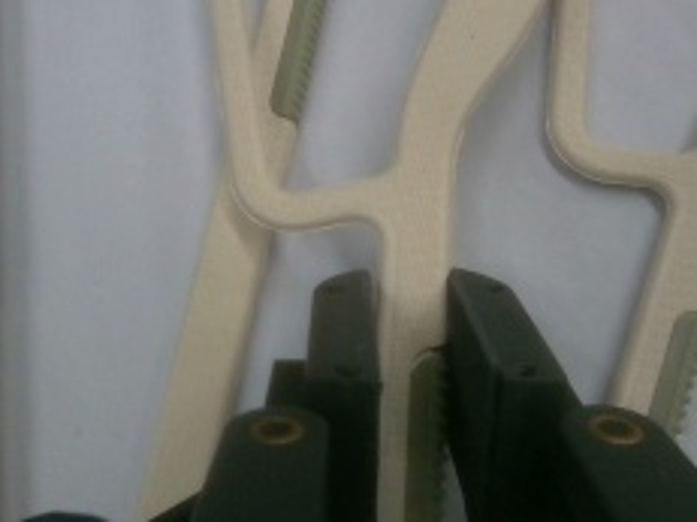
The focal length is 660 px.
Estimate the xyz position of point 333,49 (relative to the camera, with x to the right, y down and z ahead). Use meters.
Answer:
(-0.003, -0.042, 0.132)

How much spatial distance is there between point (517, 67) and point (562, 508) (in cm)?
8.5

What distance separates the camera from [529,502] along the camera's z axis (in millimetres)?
72

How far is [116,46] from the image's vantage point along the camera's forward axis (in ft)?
0.443

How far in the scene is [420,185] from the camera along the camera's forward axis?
3.79 inches

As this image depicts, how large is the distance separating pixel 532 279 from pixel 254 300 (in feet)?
0.160

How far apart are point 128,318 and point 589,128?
0.092m

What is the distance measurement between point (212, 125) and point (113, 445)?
0.062m

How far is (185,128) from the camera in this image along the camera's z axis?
0.128m

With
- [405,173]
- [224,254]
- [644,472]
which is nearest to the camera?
[644,472]

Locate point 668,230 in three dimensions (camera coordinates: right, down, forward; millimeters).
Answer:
(56, -5, 115)

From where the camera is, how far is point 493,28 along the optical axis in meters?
0.105

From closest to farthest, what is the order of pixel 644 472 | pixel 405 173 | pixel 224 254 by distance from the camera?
1. pixel 644 472
2. pixel 405 173
3. pixel 224 254

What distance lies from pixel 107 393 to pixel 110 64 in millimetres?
66

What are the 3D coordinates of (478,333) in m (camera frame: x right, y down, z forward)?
(0.015, 0.009, 0.078)

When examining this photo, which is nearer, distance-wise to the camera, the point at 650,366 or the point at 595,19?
the point at 650,366

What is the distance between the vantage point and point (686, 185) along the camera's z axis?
0.117 metres

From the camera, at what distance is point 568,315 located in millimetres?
113

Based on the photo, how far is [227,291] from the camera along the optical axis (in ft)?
0.379

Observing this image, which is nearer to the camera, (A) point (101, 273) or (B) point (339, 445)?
(B) point (339, 445)

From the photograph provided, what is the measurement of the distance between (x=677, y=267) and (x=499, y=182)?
3.4cm

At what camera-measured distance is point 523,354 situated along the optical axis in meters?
0.074
